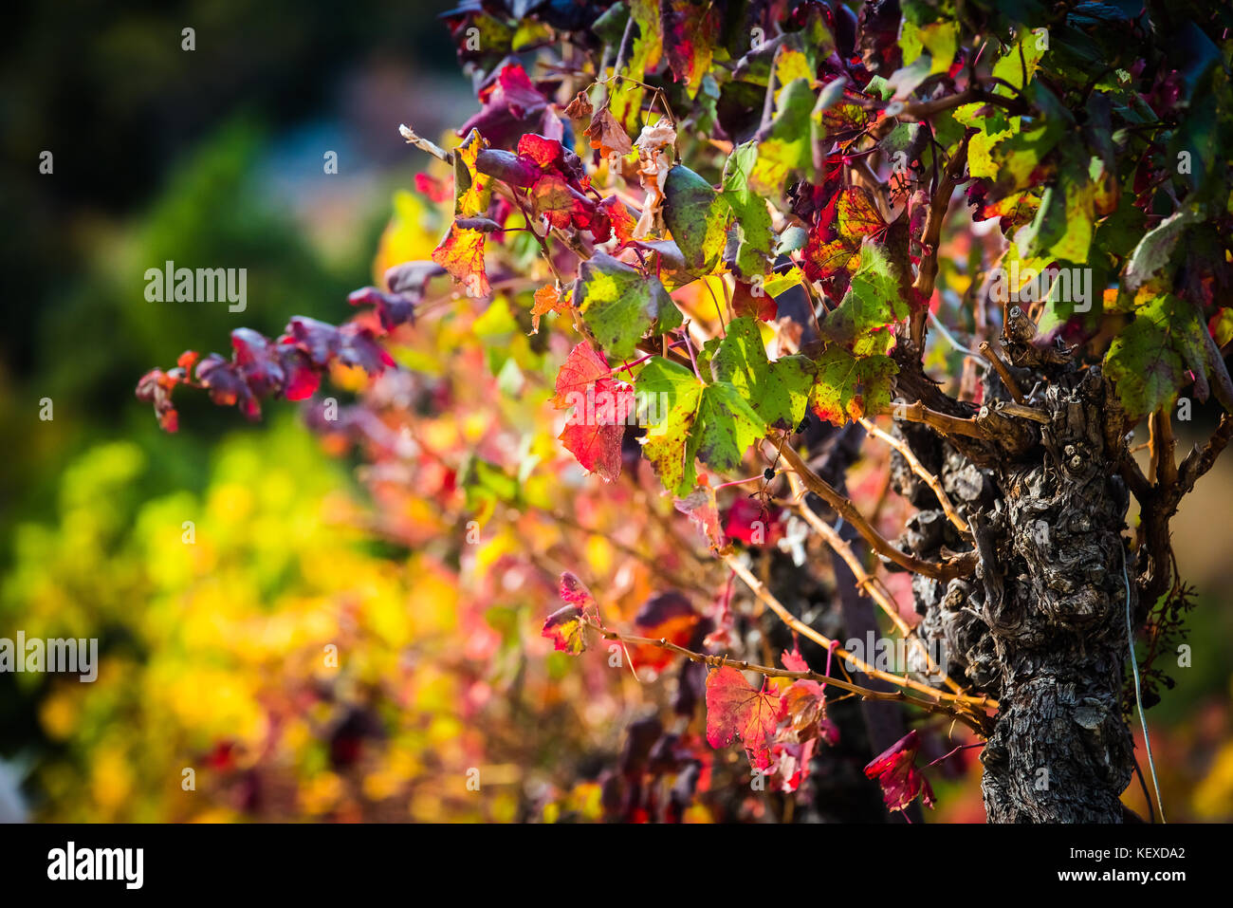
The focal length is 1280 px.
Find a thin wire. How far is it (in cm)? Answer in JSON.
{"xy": [1137, 687], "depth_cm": 94.5}
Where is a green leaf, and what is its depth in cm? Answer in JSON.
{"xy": [693, 423], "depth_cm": 86.6}
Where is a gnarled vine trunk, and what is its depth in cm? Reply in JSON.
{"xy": [1036, 600], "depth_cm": 97.4}
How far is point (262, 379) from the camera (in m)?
1.123
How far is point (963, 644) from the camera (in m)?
1.049
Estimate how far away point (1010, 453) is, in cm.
99.4
